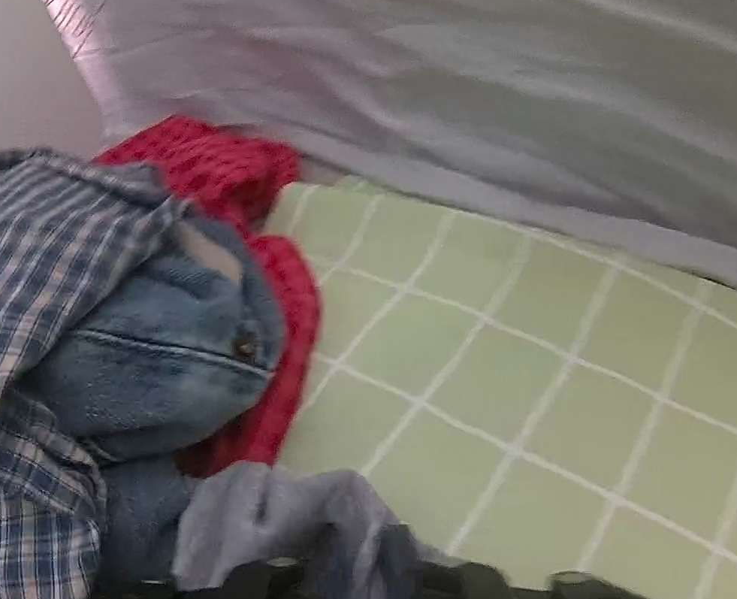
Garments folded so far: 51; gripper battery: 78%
What's the depth to the green checked sheet at (626,385)? Answer in a sentence. The distance between the lens and the green checked sheet at (626,385) is 18.9 cm.
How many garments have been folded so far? 51 garments
Give me the direct distance from the point at (585,172) to the green checked sheet at (626,385). Answer in a sentence. The Euclidean distance from the point at (585,172) to the green checked sheet at (626,385) measures 10.6 cm.
Looking at this photo, what's the depth of the point at (614,222)? Answer in a sentence. Measured from the camera, the point at (614,222) is 24.4 cm away.
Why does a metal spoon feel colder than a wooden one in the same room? Metal conducts heat away from your hand faster than wood does.
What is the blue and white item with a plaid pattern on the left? A piece of clothing, likely a shirt
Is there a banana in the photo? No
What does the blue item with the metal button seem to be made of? Denim
